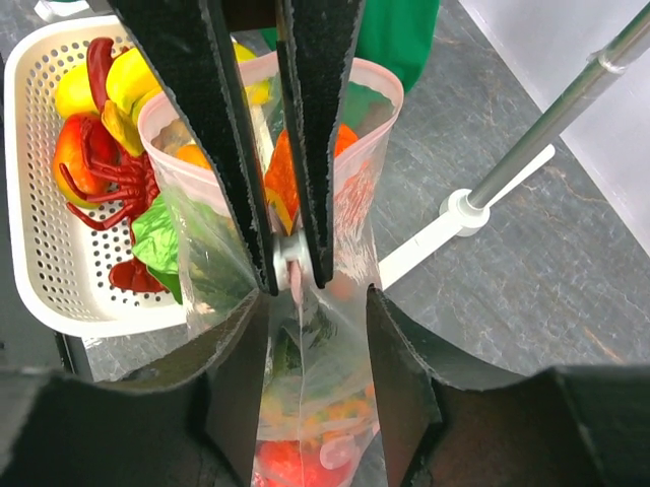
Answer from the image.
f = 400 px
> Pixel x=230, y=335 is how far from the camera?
3.9 in
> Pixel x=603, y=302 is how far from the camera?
20.3 in
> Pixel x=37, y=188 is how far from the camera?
15.0 in
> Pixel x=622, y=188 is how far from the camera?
22.6 in
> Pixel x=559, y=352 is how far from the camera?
18.9 in
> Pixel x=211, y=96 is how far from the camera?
2.9 in
